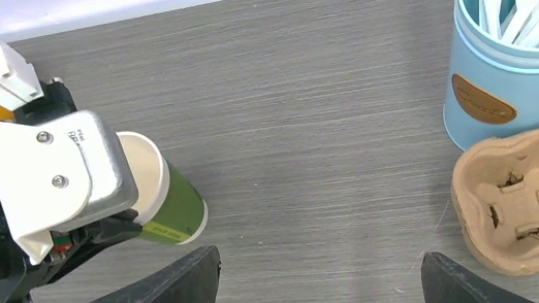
| forward gap from the jaw tips along the tool axis to the cup located at 171,208 | 14.6 cm |
| the cup located at 171,208 left or right of hand | left |
